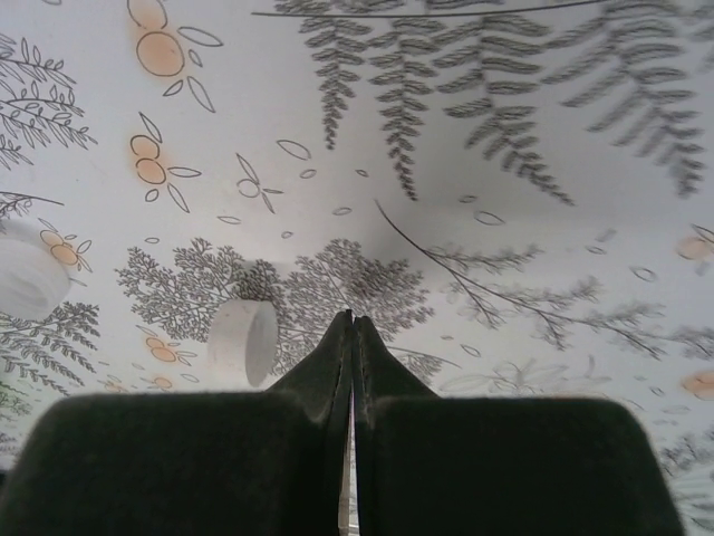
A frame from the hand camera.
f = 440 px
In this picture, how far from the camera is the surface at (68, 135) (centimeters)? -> The surface at (68, 135) sits about 13.2 cm away.
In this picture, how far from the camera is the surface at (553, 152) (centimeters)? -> The surface at (553, 152) sits about 11.4 cm away.
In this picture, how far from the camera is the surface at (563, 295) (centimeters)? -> The surface at (563, 295) sits about 14.3 cm away.
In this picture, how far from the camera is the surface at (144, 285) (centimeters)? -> The surface at (144, 285) sits about 17.0 cm away.
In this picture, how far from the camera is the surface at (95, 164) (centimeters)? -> The surface at (95, 164) sits about 13.8 cm away.
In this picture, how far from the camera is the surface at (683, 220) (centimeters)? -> The surface at (683, 220) sits about 12.0 cm away.
